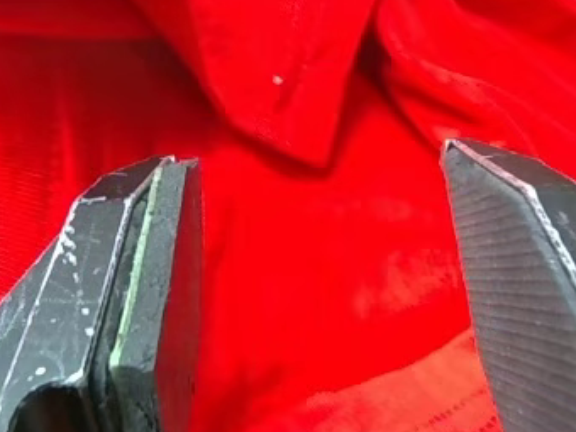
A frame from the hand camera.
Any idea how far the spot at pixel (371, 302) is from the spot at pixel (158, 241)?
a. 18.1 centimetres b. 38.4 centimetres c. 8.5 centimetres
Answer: c
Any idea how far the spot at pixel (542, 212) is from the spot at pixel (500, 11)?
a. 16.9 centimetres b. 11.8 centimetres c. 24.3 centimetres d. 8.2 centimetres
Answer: a
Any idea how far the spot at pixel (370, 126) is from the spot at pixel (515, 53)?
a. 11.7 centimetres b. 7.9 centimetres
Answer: b
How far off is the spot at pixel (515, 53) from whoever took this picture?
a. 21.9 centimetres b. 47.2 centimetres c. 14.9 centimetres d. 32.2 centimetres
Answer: a
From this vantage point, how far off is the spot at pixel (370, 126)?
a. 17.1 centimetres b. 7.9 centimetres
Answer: a
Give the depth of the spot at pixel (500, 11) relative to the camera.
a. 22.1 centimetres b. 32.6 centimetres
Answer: a
